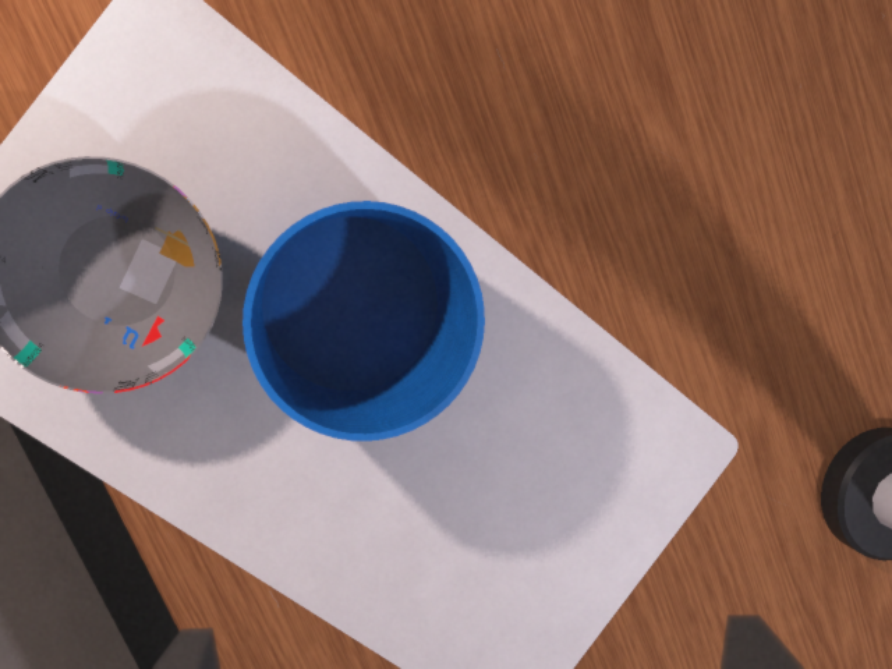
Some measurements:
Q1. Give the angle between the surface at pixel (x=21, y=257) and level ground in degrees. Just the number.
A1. 54

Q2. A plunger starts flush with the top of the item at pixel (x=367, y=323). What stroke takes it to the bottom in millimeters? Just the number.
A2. 86

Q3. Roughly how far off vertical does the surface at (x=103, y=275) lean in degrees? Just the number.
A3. 90

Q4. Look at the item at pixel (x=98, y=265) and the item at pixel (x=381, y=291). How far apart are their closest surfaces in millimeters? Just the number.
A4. 14

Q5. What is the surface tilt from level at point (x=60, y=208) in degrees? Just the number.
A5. 51

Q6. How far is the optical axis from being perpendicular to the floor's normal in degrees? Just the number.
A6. 76

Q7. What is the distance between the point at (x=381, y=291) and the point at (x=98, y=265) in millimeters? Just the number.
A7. 155

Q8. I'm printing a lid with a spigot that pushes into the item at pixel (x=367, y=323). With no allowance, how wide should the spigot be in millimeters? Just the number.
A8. 109

